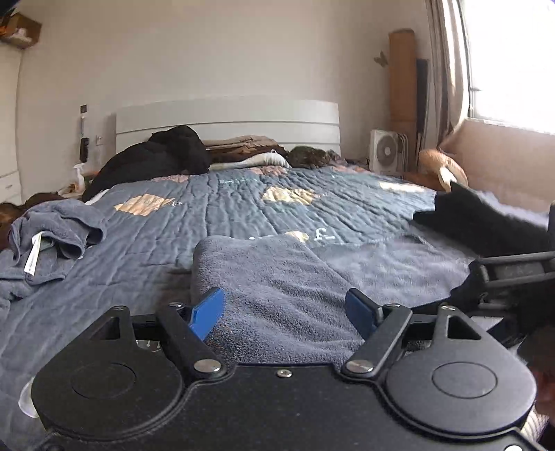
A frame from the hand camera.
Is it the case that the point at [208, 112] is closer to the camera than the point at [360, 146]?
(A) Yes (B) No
(A) Yes
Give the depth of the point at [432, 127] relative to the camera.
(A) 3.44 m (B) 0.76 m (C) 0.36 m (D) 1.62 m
(D) 1.62 m
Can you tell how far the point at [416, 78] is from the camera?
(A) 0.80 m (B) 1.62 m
(B) 1.62 m
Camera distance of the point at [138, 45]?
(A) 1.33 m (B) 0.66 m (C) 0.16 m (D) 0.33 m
(A) 1.33 m
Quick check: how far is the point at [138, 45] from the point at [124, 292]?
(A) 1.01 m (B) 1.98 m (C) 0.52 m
(B) 1.98 m
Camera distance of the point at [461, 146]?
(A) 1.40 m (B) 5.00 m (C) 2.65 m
(A) 1.40 m
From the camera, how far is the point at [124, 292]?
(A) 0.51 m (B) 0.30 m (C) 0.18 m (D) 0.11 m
(B) 0.30 m
